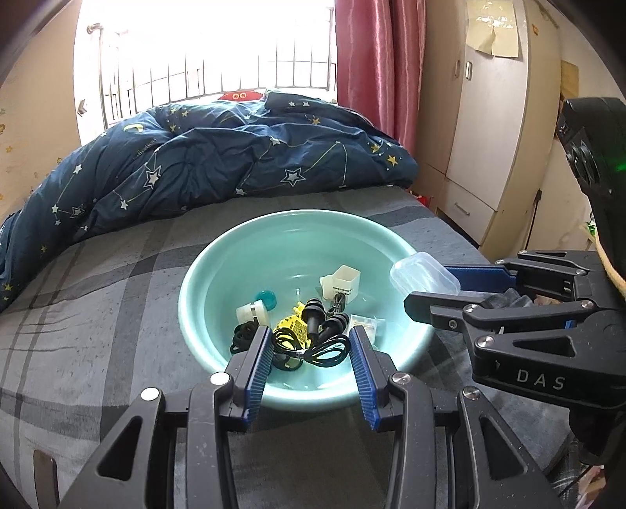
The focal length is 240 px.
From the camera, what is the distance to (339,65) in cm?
82.9

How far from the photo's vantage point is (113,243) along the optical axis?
0.450 meters

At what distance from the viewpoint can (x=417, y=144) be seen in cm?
114.3

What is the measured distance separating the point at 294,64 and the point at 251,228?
5.649ft

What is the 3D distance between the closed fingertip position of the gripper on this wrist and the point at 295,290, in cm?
21.9

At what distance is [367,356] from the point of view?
0.296ft

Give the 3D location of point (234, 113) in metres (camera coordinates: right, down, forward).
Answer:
(-0.204, -0.433, 0.537)

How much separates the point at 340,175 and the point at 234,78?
4.706 ft

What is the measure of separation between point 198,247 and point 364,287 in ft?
1.018

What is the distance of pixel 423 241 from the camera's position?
436 millimetres

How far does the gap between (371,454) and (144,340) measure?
31.9 centimetres

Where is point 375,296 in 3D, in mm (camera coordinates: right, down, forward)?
(92, 35, 322)

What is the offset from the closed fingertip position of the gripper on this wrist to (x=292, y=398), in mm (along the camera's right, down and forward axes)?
(-11, 53, 19)

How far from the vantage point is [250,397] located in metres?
0.071

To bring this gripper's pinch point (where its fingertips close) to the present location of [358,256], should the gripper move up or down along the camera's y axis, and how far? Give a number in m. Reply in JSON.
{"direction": "up", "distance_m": 0.055}

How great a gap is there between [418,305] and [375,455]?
0.171m

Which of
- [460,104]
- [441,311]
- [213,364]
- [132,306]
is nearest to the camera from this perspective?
[441,311]

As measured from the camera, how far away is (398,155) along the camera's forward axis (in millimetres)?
583

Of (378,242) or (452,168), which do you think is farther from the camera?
(452,168)

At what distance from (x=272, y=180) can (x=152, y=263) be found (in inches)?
12.57

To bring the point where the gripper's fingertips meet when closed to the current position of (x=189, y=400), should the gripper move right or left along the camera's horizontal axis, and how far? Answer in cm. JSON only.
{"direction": "left", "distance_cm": 3.8}

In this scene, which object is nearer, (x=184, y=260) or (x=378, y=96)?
(x=184, y=260)

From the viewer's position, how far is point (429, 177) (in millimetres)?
1148

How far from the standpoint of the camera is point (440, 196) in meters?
1.116

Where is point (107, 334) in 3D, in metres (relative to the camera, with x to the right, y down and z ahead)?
(-0.319, 0.100, 0.273)

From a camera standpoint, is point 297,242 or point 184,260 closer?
point 297,242

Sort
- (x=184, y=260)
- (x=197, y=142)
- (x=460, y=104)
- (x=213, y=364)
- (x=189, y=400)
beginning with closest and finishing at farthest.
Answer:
1. (x=189, y=400)
2. (x=213, y=364)
3. (x=184, y=260)
4. (x=197, y=142)
5. (x=460, y=104)
